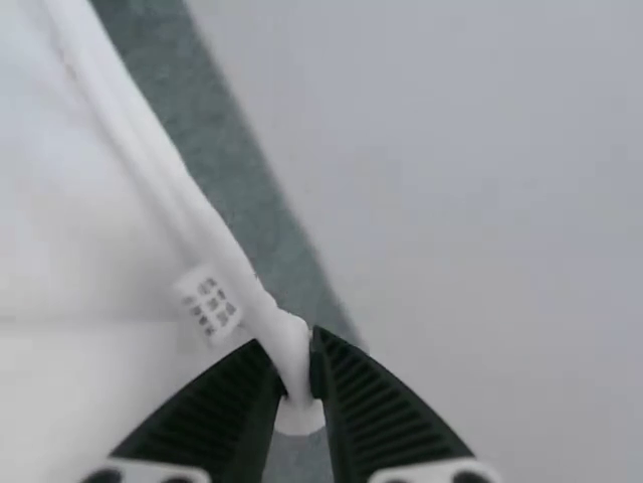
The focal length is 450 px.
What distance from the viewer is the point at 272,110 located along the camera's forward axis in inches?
12.93

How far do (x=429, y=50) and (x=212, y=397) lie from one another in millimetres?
238

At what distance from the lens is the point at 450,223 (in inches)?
12.02

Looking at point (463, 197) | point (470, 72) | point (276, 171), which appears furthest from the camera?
point (276, 171)

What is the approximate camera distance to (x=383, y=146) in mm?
304

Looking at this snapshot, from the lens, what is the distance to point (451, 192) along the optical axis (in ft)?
0.968

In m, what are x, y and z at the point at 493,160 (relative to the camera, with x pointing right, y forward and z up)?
(0.098, 0.273, 0.049)

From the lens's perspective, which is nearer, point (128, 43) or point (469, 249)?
point (128, 43)

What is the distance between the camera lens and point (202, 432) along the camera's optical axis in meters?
0.084

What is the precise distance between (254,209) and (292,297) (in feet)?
0.247

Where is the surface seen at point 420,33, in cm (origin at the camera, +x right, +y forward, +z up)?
(5.2, 26.4, 12.1)

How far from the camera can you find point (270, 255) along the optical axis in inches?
13.27

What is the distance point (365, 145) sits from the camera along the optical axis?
309 millimetres

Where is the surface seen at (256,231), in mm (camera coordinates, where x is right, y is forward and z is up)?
(-54, 328, 7)

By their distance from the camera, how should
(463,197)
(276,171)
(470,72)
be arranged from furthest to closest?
(276,171)
(463,197)
(470,72)

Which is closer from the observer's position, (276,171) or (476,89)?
(476,89)

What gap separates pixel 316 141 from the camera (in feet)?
1.063

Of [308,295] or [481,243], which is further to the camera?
[308,295]

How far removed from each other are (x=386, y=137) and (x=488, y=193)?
2.95 inches

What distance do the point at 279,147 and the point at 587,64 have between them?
0.659 ft

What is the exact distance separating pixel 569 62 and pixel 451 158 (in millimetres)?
80

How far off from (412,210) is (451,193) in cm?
3.1

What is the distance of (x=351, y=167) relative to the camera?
0.322m
